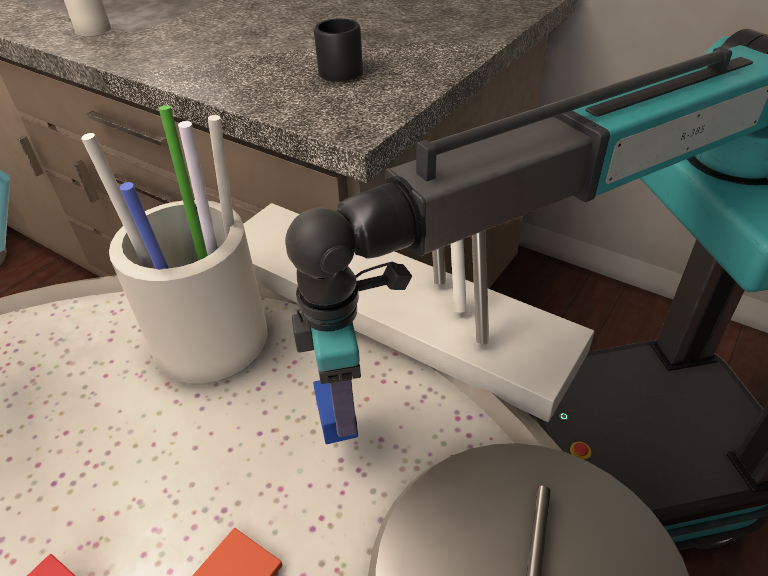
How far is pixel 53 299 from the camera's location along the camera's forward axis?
1.129m

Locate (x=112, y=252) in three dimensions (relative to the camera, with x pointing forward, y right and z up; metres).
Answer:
(0.868, -0.380, 0.050)

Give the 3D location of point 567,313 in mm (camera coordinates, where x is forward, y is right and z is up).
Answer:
(2151, 637, -89)

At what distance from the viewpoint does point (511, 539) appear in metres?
0.745

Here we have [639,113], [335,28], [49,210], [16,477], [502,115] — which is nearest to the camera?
[639,113]

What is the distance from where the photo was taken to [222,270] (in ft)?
2.818

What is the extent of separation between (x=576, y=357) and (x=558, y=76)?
1.315 metres

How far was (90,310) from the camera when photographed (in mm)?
1109

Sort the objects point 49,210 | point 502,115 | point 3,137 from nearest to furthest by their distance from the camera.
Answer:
point 502,115 < point 3,137 < point 49,210

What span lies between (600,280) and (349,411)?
1.737m

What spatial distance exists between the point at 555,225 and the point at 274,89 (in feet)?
4.253

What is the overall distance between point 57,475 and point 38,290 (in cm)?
40.5

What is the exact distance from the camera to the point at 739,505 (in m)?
1.344

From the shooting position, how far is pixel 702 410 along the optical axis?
1512 millimetres

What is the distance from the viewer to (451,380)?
0.960 meters

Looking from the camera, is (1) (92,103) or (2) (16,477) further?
(1) (92,103)

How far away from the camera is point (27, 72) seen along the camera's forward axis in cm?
168.0

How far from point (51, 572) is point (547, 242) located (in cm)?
198.4

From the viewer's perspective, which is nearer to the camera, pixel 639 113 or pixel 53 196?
pixel 639 113

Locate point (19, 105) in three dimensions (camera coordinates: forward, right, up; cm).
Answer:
(182.4, -107.3, 53.7)

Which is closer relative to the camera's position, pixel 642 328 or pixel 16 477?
pixel 16 477

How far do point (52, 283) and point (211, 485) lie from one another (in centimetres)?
186.3

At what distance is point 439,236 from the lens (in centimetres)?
68.0
